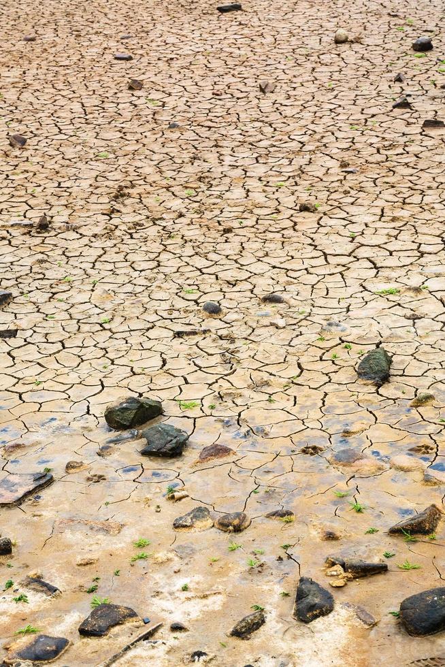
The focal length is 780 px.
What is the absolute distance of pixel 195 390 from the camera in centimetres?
446

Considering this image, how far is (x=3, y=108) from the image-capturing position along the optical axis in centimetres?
925

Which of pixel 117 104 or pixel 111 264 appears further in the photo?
pixel 117 104

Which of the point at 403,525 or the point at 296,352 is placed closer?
the point at 403,525

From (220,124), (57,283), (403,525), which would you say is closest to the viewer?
(403,525)

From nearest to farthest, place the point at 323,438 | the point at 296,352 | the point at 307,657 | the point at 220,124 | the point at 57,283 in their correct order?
the point at 307,657 → the point at 323,438 → the point at 296,352 → the point at 57,283 → the point at 220,124

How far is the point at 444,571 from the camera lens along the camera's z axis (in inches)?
111

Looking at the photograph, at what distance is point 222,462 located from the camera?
3.76m

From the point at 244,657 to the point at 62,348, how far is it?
2.88 m

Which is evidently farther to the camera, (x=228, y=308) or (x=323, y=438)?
(x=228, y=308)

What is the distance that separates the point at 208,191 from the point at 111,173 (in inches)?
44.2

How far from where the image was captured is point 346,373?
4445 millimetres

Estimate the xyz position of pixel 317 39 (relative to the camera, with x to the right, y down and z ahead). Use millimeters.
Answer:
(1289, -3995, 10609)

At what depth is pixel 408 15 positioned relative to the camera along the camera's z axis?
36.3 ft

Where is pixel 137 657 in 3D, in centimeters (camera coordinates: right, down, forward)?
(-28, 106, 257)

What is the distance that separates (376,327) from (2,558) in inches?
106

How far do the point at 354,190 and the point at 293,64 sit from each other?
3734 mm

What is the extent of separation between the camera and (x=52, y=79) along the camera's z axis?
33.3 ft

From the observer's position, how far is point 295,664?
8.13ft

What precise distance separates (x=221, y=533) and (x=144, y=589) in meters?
0.44

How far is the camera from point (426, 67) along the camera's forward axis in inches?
367

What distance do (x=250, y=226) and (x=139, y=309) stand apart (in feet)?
4.88

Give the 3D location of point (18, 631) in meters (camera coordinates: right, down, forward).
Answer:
(-0.72, 1.04, 2.73)
